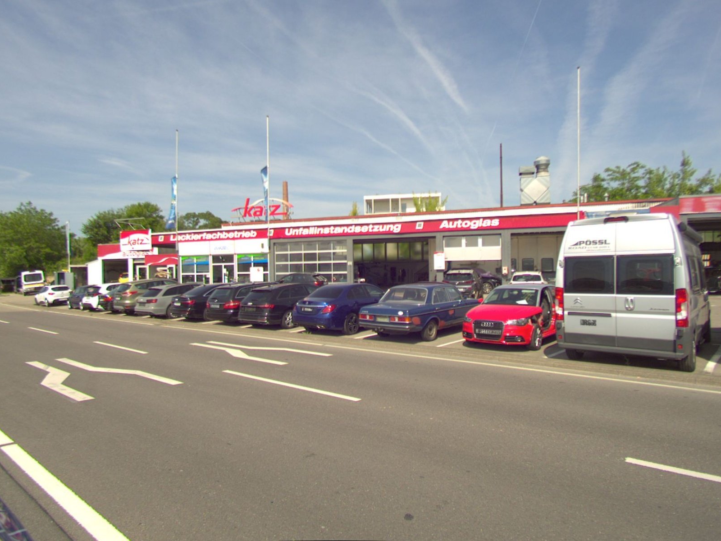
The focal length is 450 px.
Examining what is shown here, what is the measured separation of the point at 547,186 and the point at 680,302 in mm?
32278

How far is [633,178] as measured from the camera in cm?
4079

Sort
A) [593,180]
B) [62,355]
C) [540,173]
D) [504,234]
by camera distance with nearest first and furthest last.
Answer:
[62,355]
[504,234]
[540,173]
[593,180]

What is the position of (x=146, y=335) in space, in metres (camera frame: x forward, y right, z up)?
(12.75, -6.21, -1.82)

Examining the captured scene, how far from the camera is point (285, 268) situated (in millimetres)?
32715

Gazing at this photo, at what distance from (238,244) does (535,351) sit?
81.3ft

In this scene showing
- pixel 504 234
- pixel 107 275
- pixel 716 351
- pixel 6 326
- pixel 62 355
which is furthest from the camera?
pixel 107 275

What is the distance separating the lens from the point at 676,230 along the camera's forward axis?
754 cm

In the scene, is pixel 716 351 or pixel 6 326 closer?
pixel 716 351

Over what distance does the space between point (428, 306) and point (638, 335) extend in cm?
478

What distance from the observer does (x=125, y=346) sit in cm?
1028

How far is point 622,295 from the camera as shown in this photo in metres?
7.95

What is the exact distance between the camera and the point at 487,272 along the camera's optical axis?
2778cm

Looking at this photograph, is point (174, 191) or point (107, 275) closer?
point (174, 191)

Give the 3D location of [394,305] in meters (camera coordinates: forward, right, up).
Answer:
(11.43, 0.84, -0.86)

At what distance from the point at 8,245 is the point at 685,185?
80.2 metres

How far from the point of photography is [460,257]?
27.0 meters

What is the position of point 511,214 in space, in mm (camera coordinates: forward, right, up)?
(25932, 8533, 3071)

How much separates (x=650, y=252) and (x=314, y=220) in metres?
29.6

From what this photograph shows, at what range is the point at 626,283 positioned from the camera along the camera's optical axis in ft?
26.0

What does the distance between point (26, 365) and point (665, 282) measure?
12208 mm

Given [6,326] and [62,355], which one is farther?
[6,326]

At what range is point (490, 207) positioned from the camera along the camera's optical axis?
3203 centimetres
